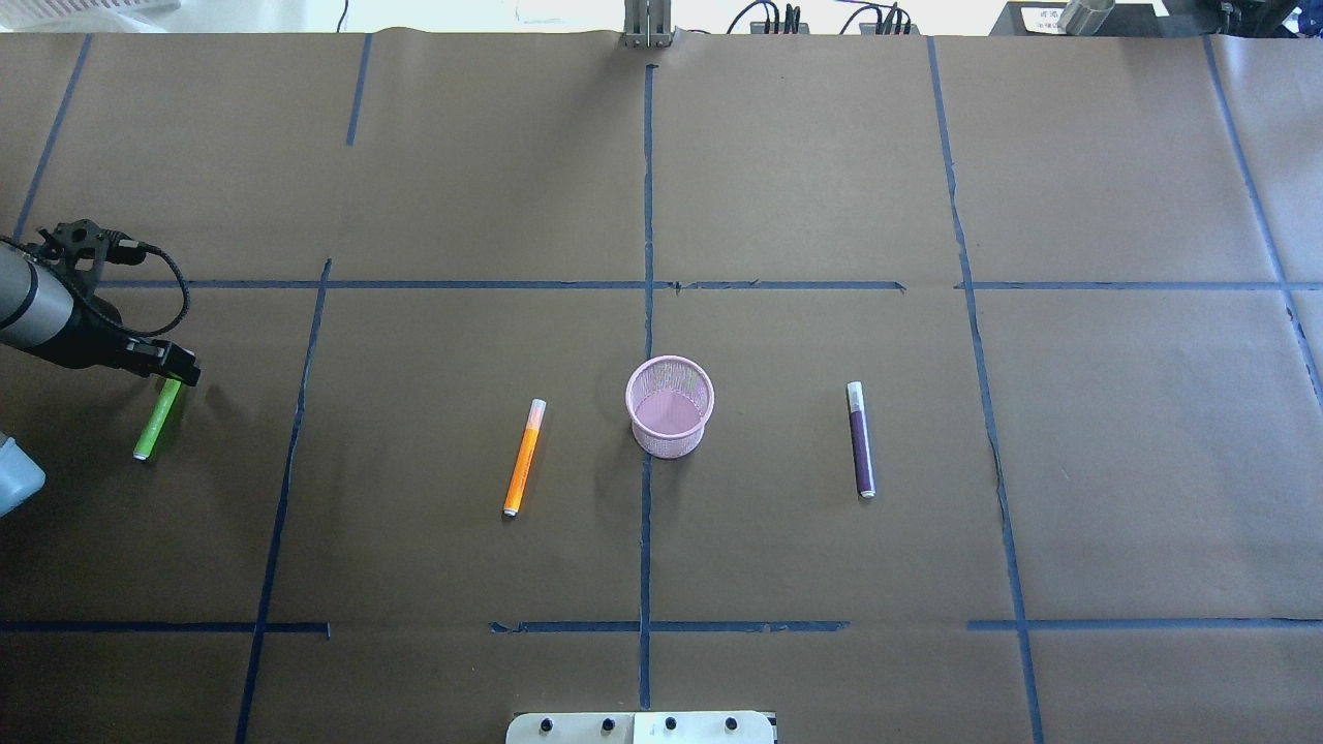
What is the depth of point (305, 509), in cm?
79.4
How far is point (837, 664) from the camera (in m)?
0.746
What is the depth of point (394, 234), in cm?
92.4
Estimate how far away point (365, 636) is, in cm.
75.3
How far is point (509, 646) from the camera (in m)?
0.751
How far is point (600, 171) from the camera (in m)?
0.960
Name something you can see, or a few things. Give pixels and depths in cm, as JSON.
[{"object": "white plastic basket", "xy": [41, 9], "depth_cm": 112.9}, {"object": "aluminium frame post", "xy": [648, 23], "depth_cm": 98.9}]
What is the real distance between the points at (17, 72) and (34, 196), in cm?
22.0
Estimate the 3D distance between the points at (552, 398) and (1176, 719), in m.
0.735
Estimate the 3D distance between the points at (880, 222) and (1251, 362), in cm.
46.7
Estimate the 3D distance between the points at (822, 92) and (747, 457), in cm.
53.6
